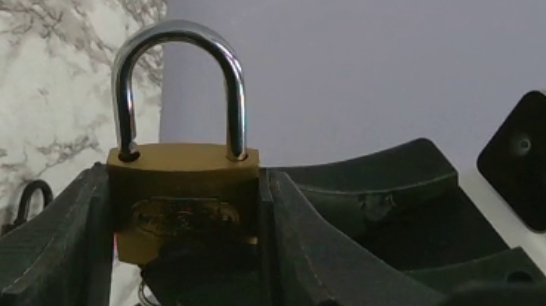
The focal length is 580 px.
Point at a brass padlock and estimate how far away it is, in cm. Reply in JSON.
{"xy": [173, 191], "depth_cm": 13.7}
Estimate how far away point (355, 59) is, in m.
0.69
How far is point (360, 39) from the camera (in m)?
0.69
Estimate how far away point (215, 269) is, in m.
0.15
